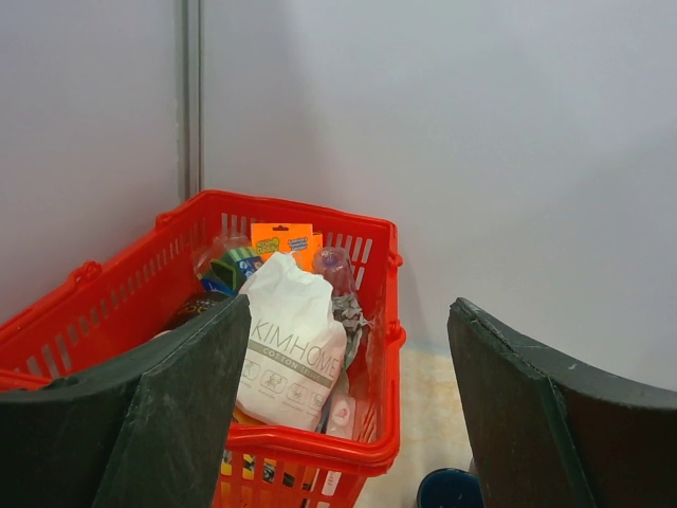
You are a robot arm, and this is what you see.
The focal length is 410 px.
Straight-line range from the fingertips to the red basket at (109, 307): 38 centimeters.
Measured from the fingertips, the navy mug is 39 centimeters away.
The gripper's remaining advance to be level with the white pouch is 9 centimeters.
